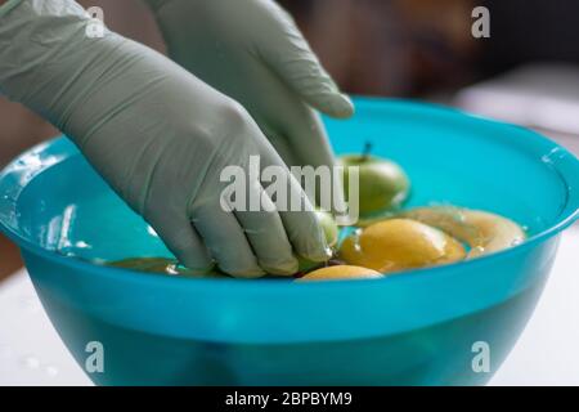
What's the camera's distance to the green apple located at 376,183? 0.903 m
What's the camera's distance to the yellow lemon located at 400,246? 0.760 m
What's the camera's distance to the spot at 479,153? 0.903 m
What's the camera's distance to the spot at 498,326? 0.667 m
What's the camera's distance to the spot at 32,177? 0.803 m
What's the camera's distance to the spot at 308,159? 0.865 m
